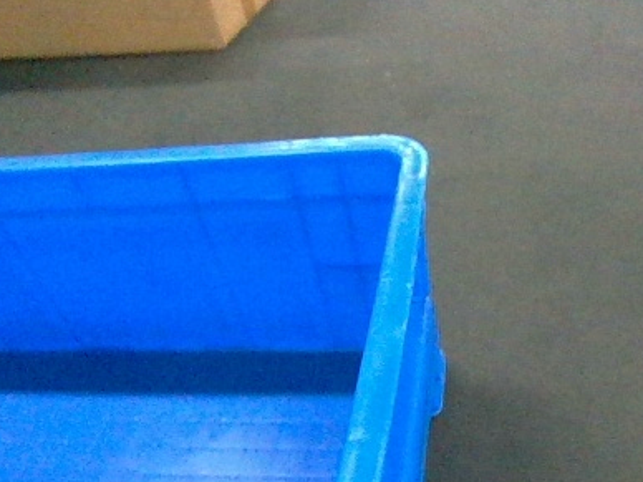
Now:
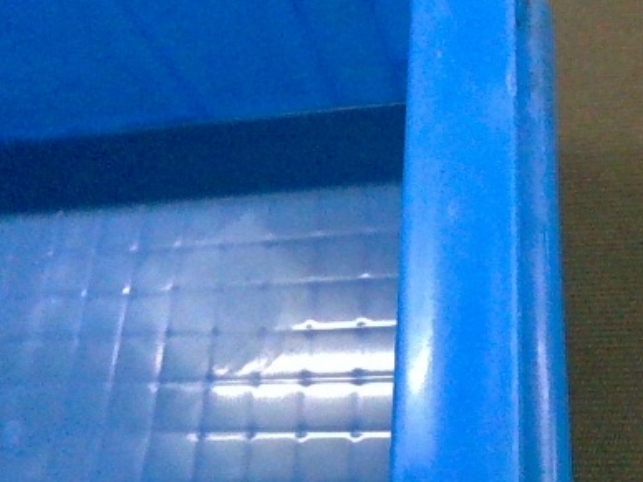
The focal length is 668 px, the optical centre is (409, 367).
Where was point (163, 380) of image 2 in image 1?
out of view
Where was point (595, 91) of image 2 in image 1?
[494, 354]
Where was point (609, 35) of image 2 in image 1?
[504, 323]
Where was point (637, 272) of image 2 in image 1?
[512, 457]
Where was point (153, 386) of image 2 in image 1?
out of view
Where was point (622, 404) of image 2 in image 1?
out of view
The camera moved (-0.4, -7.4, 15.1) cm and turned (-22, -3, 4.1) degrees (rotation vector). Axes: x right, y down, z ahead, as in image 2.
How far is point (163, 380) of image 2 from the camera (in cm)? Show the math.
Match in image 1: out of view, so can't triangulate
Estimated depth ~ 27.5 cm
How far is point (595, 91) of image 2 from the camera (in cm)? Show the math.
Match in image 1: (494, 354)
Lens distortion: small
Without the rotation = (494, 354) rotated by (22, 3, -4.1) degrees = (528, 72)
Parallax in x = 528 - 595 = -67 px
Pixels from centre = 528 - 409 = 119 px
Depth = (focal length * move right - pixels from centre * move ahead) / parallax = (668 * (-0.4) - 119 * 15.1) / (-67) = (-267.2 - 1796.9) / (-67) = -2064.1 / (-67) = 30.8 cm
